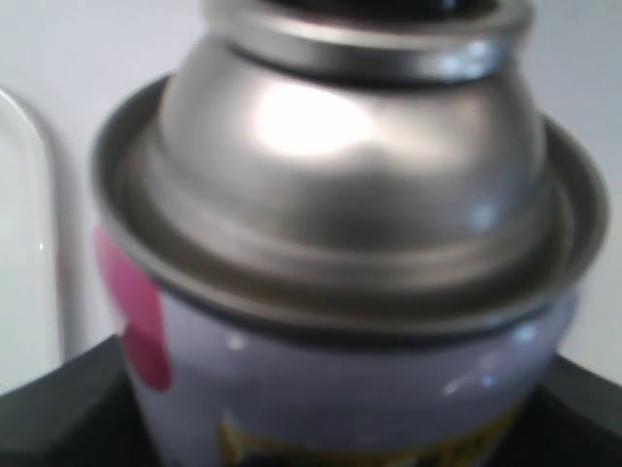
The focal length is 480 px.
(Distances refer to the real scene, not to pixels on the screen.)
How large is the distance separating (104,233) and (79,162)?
0.082 ft

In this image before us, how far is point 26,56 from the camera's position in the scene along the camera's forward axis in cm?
15.5

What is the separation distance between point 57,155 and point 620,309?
190mm

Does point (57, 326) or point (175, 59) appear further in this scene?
point (57, 326)

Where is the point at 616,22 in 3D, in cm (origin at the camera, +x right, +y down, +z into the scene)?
(8.9, -5.5, 14.0)

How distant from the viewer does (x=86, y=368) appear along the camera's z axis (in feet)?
0.261

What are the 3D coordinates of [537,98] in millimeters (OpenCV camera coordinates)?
(69, -34, 146)

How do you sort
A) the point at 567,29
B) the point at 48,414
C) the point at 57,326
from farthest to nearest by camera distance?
the point at 57,326 > the point at 567,29 > the point at 48,414

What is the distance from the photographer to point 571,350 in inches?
6.24

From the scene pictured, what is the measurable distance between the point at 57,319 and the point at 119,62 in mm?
92

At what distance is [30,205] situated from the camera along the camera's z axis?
0.164 meters

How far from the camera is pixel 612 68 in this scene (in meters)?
0.143

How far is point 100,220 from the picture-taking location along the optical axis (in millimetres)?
165

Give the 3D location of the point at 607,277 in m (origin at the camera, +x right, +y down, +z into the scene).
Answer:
(0.095, 0.021, 0.154)

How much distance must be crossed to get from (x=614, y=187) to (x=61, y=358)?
19.4cm

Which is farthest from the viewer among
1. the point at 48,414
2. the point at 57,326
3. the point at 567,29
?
the point at 57,326

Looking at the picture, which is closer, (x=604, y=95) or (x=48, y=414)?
(x=48, y=414)

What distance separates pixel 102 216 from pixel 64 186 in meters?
0.015

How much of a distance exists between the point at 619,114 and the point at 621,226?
3.4 centimetres

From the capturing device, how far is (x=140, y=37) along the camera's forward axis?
15.1cm

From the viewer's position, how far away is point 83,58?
154mm

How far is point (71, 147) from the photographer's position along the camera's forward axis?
0.159 metres
